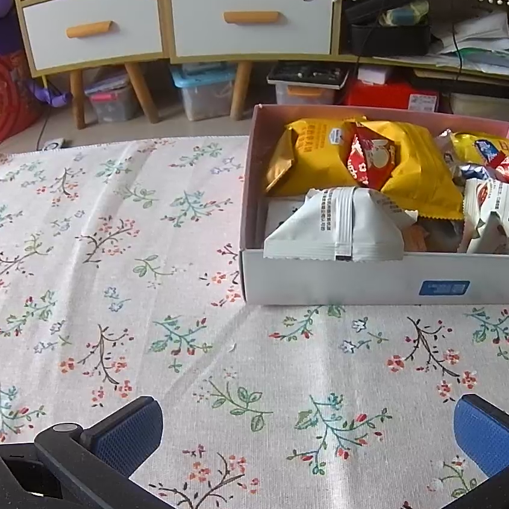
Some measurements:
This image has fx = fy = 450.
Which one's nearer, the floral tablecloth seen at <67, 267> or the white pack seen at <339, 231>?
white pack
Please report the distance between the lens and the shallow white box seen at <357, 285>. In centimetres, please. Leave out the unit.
27.2
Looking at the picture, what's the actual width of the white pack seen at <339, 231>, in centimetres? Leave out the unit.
4.1
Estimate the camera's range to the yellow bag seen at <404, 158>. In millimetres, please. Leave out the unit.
307
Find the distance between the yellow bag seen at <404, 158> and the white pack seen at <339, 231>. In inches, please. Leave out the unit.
4.1
